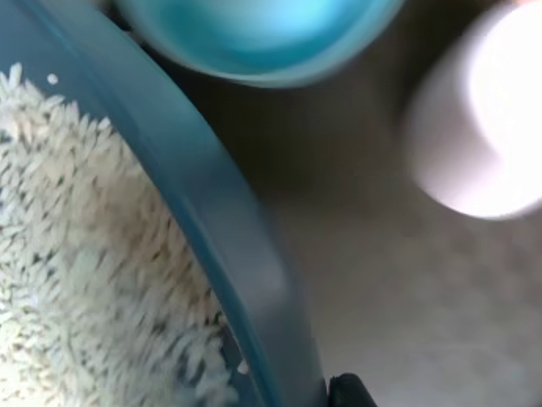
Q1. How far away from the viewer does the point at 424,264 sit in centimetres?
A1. ~22.9 cm

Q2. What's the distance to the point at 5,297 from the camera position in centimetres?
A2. ~11.8 cm

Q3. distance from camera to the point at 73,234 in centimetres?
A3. ~11.3 cm

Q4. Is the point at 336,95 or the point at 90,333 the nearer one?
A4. the point at 90,333

